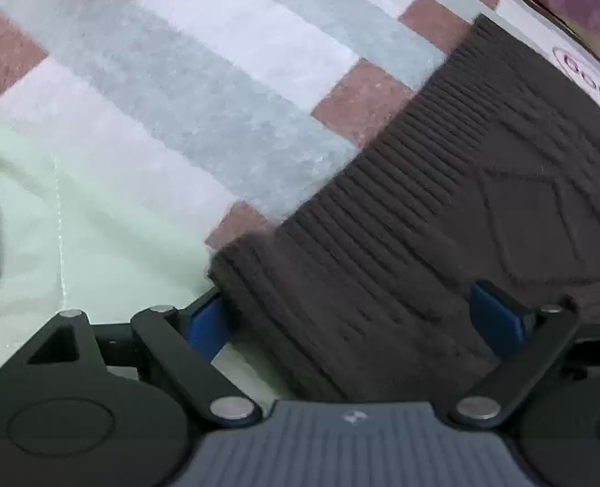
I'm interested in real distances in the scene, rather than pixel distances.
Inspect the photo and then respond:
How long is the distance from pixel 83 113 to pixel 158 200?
65mm

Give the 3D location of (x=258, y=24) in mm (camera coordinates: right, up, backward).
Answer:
(-30, 139, -245)

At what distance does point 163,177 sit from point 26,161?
2.80 inches

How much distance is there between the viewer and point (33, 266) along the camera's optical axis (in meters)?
0.148

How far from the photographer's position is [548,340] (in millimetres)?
79

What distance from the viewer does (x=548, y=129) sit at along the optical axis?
27.7 cm

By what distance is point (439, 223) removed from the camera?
21.3 cm

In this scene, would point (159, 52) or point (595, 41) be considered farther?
point (595, 41)

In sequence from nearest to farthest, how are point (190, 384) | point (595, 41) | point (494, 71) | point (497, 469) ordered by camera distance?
point (497, 469) → point (190, 384) → point (494, 71) → point (595, 41)

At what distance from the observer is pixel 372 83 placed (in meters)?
0.252

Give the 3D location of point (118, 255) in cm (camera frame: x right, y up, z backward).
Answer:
(-7.5, -0.7, -16.3)

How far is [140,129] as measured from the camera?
196 millimetres

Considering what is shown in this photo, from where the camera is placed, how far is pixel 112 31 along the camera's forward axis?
8.31 inches

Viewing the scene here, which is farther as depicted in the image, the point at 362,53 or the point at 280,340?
the point at 362,53

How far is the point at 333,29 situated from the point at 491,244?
0.177 metres

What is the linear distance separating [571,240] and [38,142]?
322 mm

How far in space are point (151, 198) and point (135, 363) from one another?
0.344 feet

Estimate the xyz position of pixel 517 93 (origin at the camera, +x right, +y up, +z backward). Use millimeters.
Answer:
(169, 115, -284)

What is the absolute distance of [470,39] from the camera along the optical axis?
297 millimetres

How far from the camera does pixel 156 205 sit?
0.184 metres

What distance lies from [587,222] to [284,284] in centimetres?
23.6

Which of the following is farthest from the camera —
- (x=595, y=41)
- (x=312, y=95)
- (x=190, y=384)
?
(x=595, y=41)

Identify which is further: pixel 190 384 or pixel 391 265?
pixel 391 265
